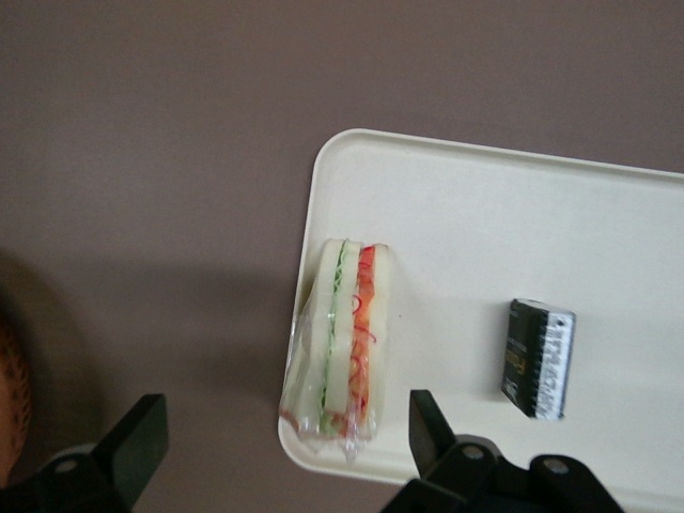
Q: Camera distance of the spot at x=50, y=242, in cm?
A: ~33.6 cm.
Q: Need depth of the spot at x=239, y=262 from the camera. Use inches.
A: ~13.0 in.
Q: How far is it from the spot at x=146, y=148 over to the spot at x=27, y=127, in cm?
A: ~10.0 cm.
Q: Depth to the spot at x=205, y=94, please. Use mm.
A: ~326 mm.
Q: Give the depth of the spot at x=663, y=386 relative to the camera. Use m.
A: ~0.320 m.
